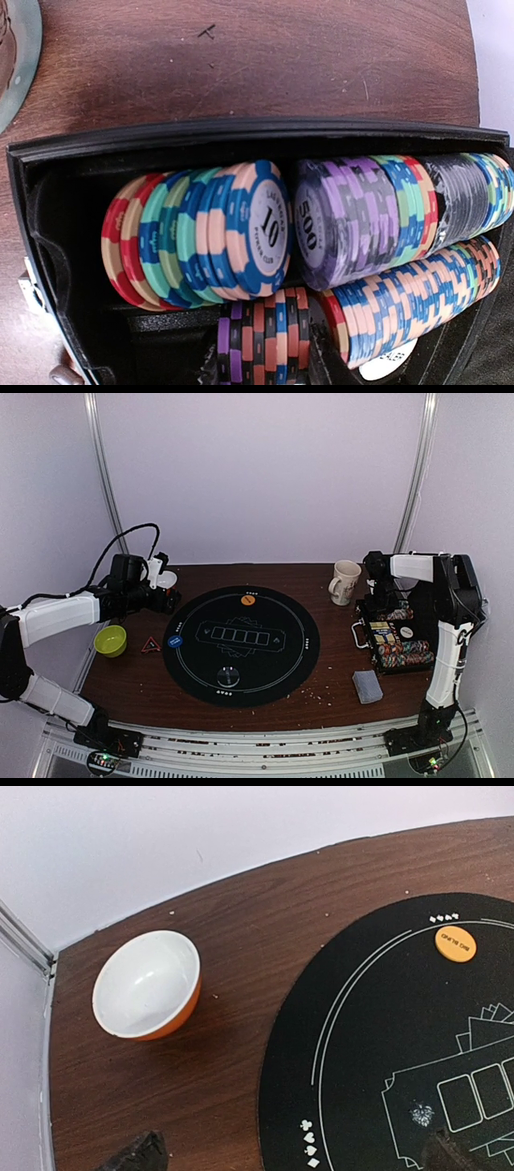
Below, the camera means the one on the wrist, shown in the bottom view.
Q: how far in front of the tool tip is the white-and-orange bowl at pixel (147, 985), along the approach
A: 22.1 centimetres
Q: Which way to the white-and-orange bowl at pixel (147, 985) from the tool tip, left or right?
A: Left
